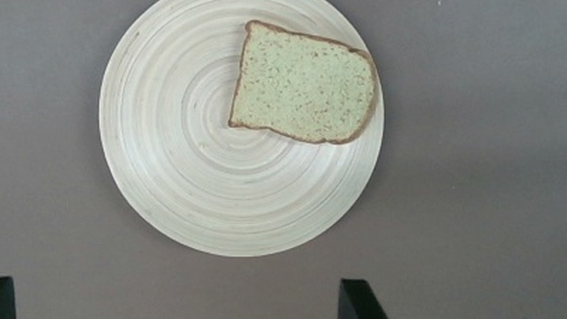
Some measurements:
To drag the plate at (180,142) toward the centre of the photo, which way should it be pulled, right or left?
right
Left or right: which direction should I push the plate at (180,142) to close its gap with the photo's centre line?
right
